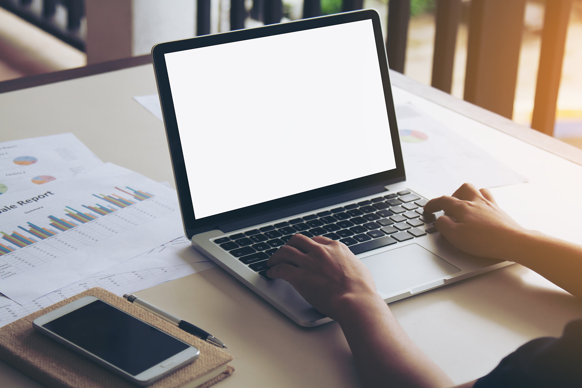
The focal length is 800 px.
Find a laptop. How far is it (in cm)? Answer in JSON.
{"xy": [297, 155], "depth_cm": 93.2}
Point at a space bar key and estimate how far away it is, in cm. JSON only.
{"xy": [372, 245], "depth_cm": 86.8}
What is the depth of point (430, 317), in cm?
79.3
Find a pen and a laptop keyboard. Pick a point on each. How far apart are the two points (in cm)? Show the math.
Pen: at (174, 320), depth ≈ 76.4 cm
Laptop keyboard: at (337, 226), depth ≈ 89.9 cm
Difference in the image plane ≈ 18.3 cm
Depth difference = 89.9 - 76.4 = 13.5 cm
Straight-line distance = √(difference in the image plane² + depth difference²) = √(18.3² + 13.5²) = 22.7 cm
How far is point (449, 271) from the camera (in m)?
0.844
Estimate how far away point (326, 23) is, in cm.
95.4
